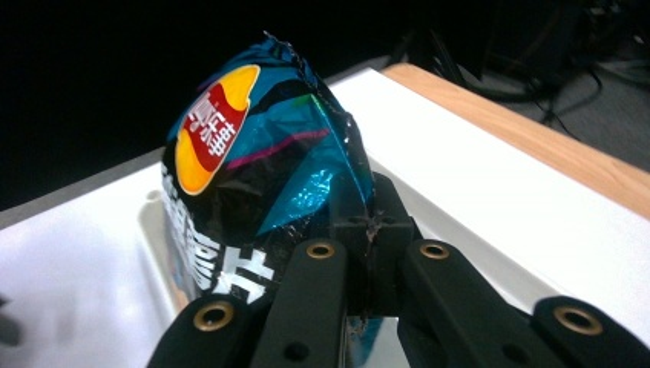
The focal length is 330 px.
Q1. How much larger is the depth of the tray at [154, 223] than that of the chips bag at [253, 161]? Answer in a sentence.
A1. From the viewpoint, the tray at [154, 223] is farther than the chips bag at [253, 161] by approximately 18.7 centimetres.

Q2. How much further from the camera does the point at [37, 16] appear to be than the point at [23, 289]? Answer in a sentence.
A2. How much farther the point at [37, 16] is than the point at [23, 289] from the camera: 52.5 centimetres.

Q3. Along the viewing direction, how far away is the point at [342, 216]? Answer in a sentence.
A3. In camera coordinates, the point at [342, 216] has a depth of 8.3 centimetres.

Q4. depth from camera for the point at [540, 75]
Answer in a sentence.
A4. The point at [540, 75] sits 129.7 centimetres from the camera.

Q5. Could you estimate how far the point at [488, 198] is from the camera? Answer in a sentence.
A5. The distance from the camera to the point at [488, 198] is 30.4 centimetres.

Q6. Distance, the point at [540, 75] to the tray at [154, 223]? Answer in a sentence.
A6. Going straight from the point at [540, 75] to the tray at [154, 223] covers 148.5 centimetres.

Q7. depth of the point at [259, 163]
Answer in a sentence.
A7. The point at [259, 163] sits 11.1 centimetres from the camera.

